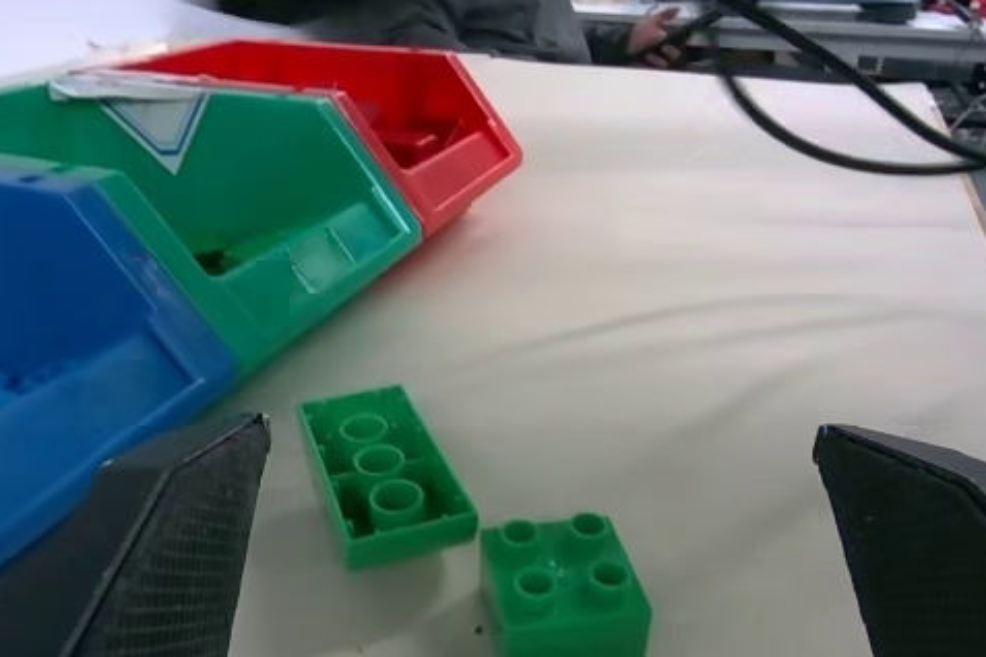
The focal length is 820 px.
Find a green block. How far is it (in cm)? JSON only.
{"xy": [563, 593], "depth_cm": 17.4}
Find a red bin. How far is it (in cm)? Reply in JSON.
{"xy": [412, 102], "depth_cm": 43.6}
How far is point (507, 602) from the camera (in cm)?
17.2
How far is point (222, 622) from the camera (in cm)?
8.5
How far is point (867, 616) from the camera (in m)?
0.092
